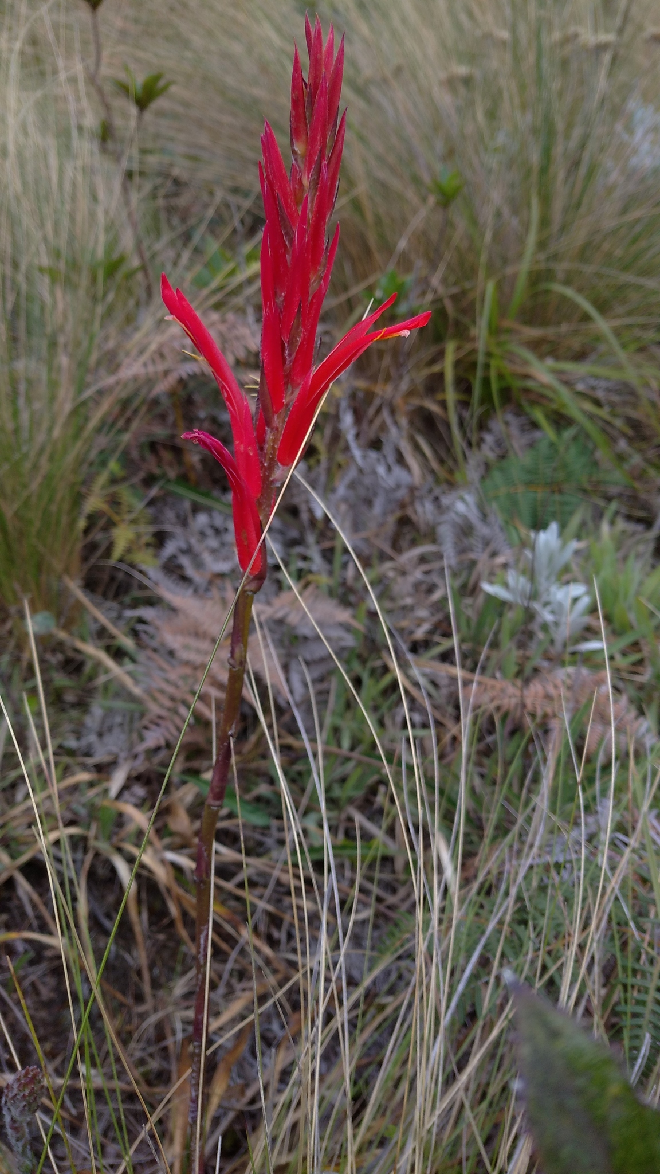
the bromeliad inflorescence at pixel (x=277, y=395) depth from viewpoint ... 28.4 centimeters
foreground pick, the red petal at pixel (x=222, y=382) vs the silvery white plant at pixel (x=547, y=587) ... The red petal
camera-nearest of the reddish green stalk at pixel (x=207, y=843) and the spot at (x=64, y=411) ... The reddish green stalk at pixel (x=207, y=843)
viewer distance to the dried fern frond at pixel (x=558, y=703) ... 47.4 centimeters
